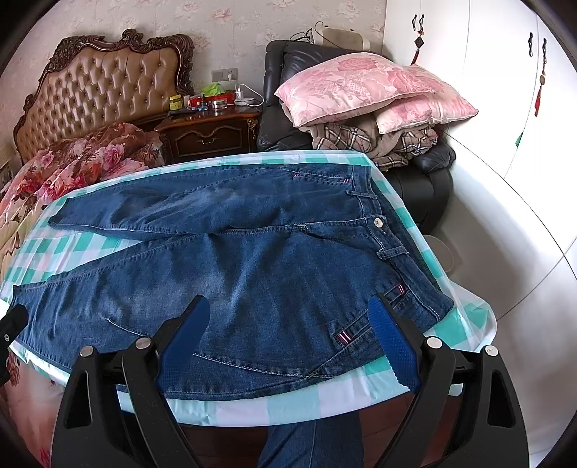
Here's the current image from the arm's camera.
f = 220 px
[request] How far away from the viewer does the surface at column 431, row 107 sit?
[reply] About 63 centimetres from the camera.
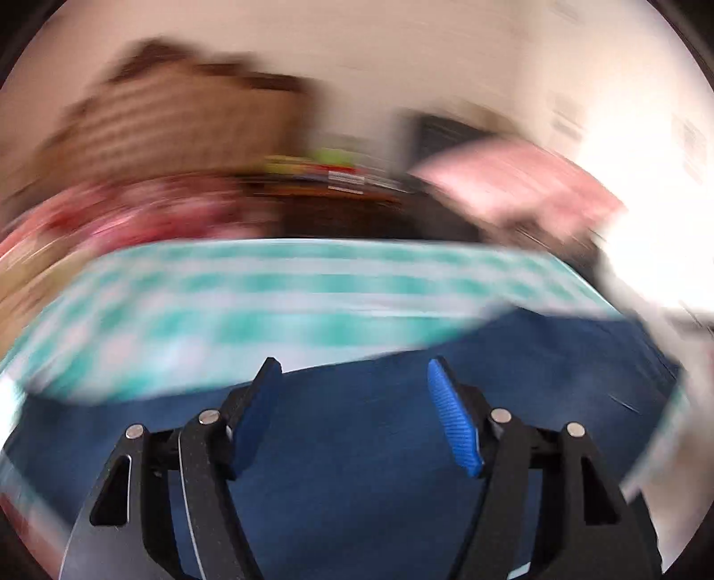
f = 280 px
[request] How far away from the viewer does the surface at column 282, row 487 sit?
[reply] About 15 centimetres from the camera.
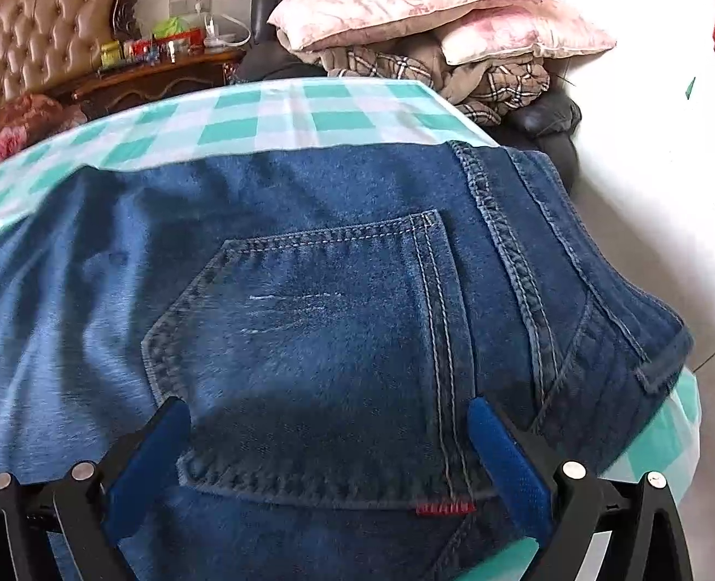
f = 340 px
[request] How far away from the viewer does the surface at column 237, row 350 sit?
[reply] About 12 centimetres from the camera.
